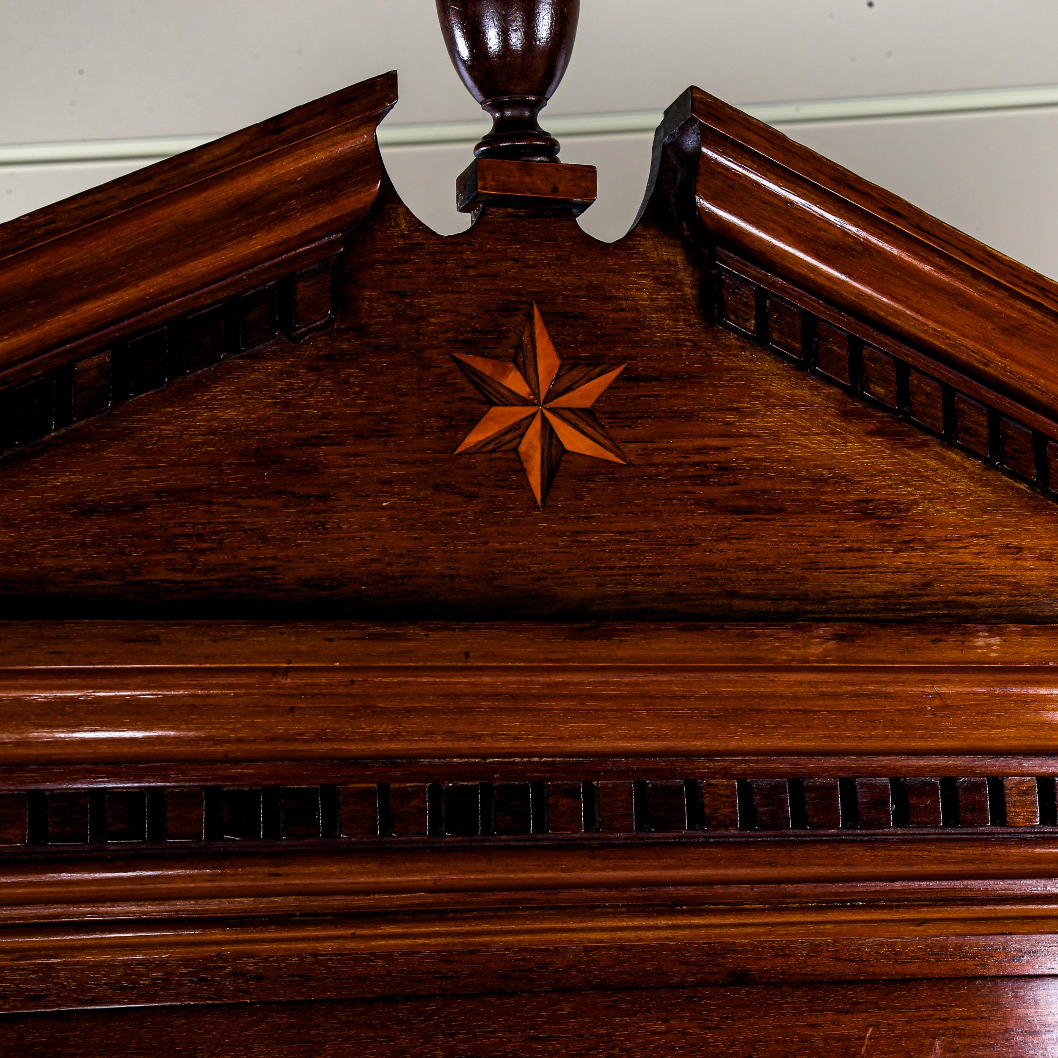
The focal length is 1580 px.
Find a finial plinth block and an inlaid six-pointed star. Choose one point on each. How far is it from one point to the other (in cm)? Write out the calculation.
Finial plinth block: at (525, 185), depth ≈ 58.1 cm
Inlaid six-pointed star: at (538, 405), depth ≈ 58.7 cm
Gap across the image ≈ 8.1 cm
Depth gap = 58.7 - 58.1 = 0.6 cm
Distance = √(gap across the image² + depth gap²) = √(8.1² + 0.6²) = 8.1 cm
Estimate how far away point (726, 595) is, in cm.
60.2
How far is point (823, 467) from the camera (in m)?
0.607
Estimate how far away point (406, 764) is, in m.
0.564
